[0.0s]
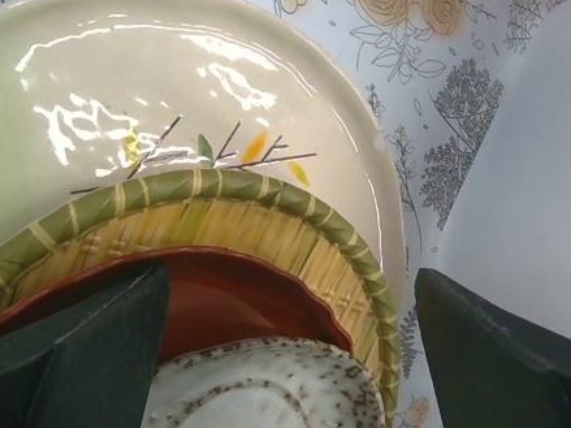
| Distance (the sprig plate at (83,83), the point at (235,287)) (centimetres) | 7.7 |
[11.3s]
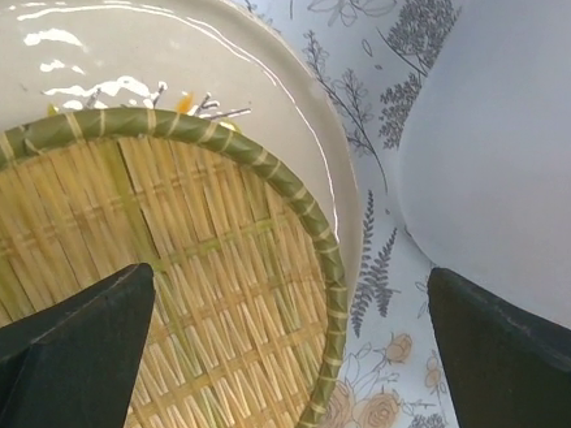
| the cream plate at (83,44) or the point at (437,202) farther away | point at (437,202) |
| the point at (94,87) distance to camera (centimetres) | 18.1 |
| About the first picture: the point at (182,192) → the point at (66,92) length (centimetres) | 4.6 |
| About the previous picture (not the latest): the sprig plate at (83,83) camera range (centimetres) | 15.2 |
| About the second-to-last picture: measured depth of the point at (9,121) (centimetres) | 14.2 |
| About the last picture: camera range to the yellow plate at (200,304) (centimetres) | 20.2 |
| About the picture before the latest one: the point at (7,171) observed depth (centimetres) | 14.3 |
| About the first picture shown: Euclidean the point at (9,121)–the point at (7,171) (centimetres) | 1.4 |
